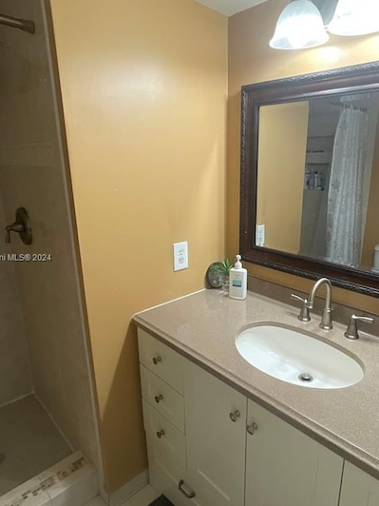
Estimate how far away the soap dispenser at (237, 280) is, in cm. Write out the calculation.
Edge pixels: (238, 254), (237, 300)
Physical size ≈ 20.4 cm
Size in the image = √((238 - 237)² + (300 - 254)²) = 46 px
Focal length ≈ 330 px
Depth = focal length × physical size / size in the image = 330 × 20.4 / 46 = 146.3 cm
